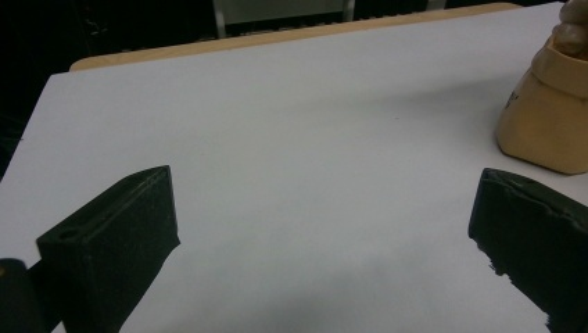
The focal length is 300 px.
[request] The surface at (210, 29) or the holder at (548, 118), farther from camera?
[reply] The surface at (210, 29)
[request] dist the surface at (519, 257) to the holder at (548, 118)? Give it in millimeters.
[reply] 179 mm
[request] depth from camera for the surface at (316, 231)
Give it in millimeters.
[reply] 181 mm
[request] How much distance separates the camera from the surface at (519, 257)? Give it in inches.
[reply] 2.7 in
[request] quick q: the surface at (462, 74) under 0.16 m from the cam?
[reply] No
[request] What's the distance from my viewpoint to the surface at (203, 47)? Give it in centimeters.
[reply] 44.2 cm
